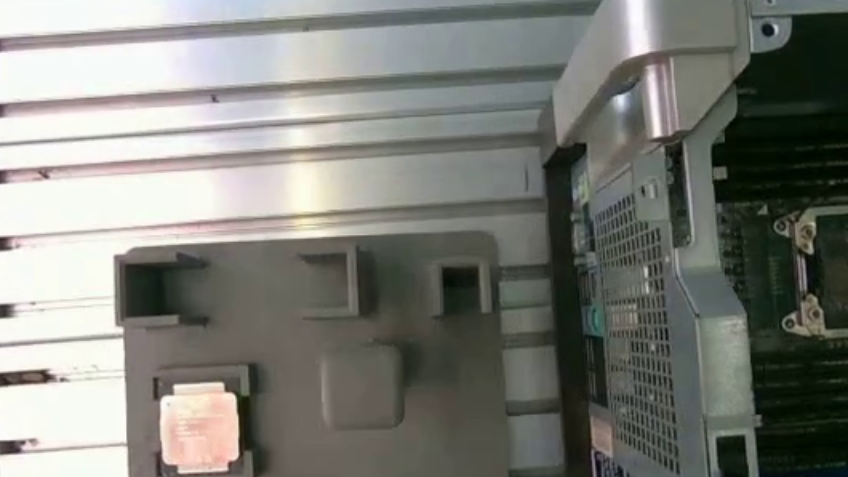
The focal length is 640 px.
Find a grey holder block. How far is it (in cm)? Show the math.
Location: (146, 274)
Edge pixels: (160, 252), (160, 327)
Apparent size = 327 - 252 = 75 px
Physical size: about 4.1 cm
Distance from the camera = focal length * physical size / apparent size = 640 * 4.1 / 75 = 35.0 cm
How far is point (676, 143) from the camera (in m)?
0.225
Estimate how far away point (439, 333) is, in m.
0.368
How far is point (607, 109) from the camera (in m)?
0.266
